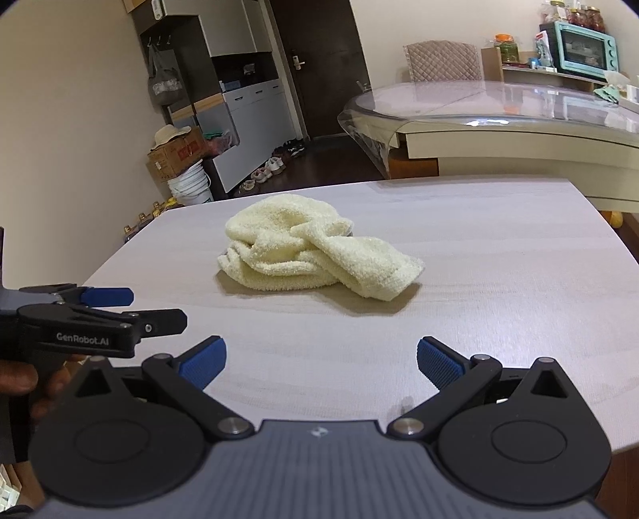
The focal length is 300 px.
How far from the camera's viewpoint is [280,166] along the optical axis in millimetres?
2654

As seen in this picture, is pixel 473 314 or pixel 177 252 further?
pixel 177 252

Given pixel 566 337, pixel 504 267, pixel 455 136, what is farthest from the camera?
pixel 455 136

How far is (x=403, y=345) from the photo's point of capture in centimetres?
19.6

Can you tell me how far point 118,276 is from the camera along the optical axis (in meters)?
0.40

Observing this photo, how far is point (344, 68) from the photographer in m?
2.70

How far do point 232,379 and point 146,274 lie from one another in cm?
26.4

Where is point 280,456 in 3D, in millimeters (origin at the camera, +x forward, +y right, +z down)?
(48, -8, 35)

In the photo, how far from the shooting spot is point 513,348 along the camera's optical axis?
167 mm

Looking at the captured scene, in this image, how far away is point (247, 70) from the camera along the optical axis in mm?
2704

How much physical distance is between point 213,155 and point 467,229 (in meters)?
2.24

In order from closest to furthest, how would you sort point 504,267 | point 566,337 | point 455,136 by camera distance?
point 566,337
point 504,267
point 455,136

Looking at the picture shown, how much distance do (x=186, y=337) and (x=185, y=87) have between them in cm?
257.8

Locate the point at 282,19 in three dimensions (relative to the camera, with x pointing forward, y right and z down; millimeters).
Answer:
(2490, -470, -2891)

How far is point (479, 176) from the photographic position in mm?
376

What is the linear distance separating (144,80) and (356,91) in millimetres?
2169

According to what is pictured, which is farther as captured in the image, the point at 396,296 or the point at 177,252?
the point at 177,252

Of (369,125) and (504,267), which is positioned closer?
(504,267)

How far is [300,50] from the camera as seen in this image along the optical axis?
2723mm

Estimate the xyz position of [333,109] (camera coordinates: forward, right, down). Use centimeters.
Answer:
(307.2, 11.0, -185.9)

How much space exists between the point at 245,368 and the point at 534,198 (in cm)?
37.8

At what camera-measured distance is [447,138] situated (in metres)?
0.37

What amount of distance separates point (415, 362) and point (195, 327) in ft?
0.65
